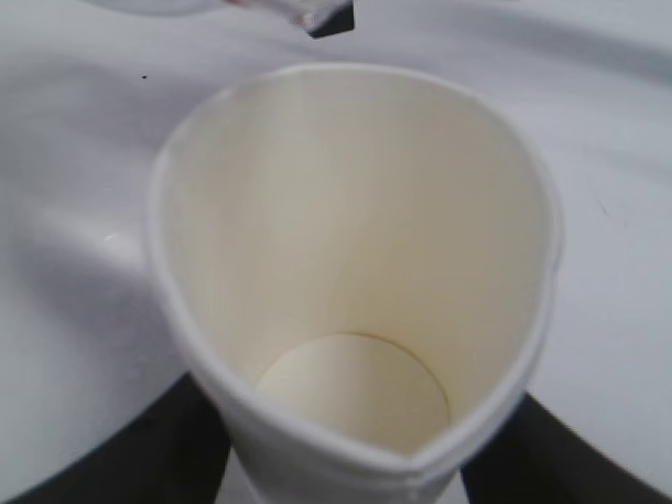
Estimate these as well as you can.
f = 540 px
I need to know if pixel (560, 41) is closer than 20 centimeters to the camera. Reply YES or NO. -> NO.
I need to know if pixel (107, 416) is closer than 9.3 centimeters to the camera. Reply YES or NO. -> NO.
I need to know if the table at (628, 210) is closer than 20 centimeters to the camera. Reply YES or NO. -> NO.
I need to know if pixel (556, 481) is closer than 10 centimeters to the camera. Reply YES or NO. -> YES.
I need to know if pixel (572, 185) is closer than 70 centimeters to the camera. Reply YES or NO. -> YES.
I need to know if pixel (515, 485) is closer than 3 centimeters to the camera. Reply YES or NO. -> NO.
